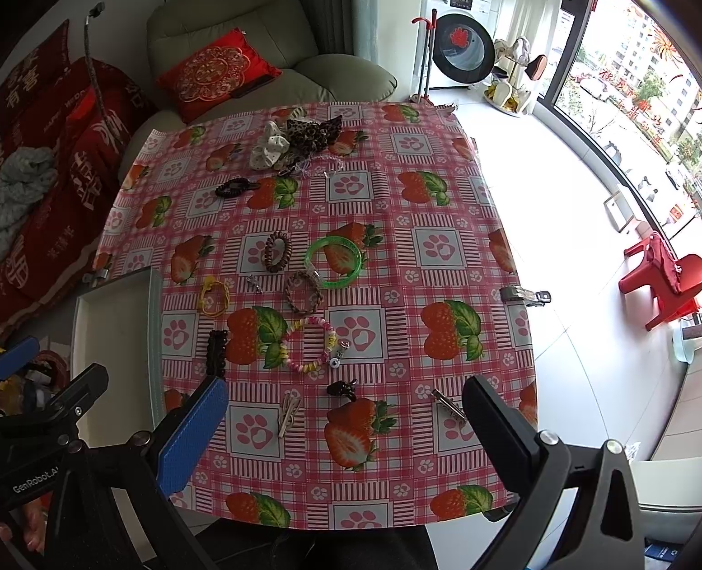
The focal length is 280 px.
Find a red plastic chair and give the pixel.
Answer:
(667, 280)

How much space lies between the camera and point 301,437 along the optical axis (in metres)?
0.29

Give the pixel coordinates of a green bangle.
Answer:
[334,262]

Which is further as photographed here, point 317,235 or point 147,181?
point 147,181

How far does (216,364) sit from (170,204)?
0.34 metres

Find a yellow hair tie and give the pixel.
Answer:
(214, 296)

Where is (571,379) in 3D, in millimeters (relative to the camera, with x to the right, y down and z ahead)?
(900, 364, 813)

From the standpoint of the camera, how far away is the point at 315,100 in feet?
2.37

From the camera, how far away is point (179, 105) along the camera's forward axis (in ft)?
2.49

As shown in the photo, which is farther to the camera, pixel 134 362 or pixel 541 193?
pixel 541 193

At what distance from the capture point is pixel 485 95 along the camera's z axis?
5.328 ft

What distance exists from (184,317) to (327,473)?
0.941 ft

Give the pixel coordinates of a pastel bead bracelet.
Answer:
(309, 346)

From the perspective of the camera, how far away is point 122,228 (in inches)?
16.94

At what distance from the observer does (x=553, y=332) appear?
900 mm

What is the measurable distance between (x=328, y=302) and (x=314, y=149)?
11.34 inches

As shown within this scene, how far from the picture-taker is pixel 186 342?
0.33 meters

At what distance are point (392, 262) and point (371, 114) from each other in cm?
38.3

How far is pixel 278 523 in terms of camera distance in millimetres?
237

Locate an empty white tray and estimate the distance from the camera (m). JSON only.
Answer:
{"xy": [116, 334], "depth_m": 0.330}

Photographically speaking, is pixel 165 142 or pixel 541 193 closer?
pixel 165 142

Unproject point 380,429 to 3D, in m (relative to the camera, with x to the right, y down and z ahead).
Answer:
(0.035, 0.168, 0.292)

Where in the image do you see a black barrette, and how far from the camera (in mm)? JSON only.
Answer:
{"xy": [217, 346], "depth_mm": 327}
